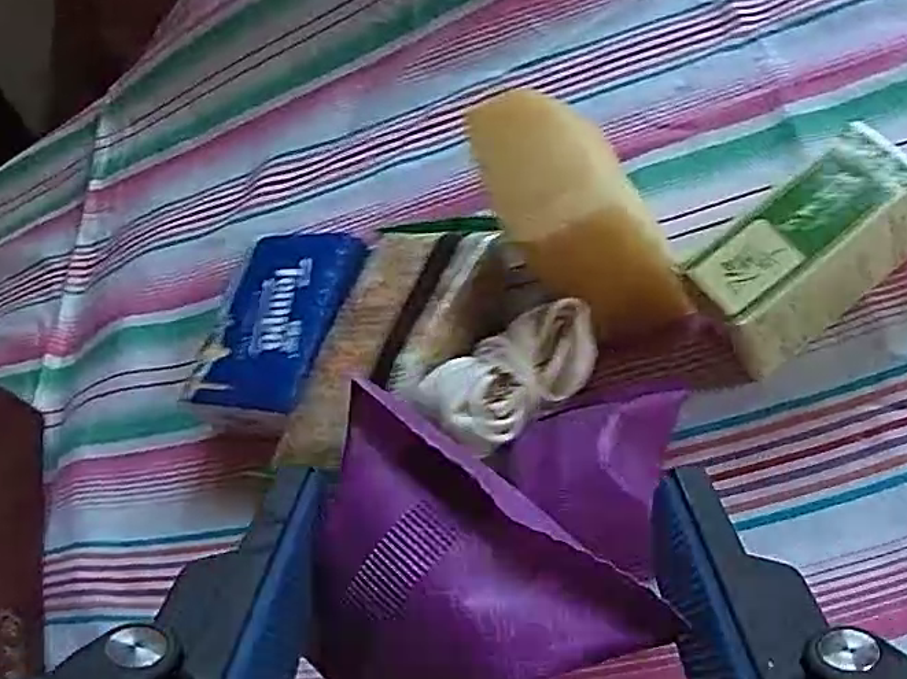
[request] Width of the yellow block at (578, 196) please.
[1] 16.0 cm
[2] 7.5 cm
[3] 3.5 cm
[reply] [3]
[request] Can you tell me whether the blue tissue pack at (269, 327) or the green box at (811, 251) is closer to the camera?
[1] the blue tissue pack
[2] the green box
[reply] [2]
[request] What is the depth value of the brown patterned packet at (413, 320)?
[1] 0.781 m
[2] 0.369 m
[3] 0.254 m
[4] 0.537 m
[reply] [3]
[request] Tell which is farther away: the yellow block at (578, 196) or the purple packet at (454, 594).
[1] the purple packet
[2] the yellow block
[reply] [2]
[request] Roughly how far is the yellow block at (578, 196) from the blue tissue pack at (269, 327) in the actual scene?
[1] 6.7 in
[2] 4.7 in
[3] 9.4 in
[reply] [2]
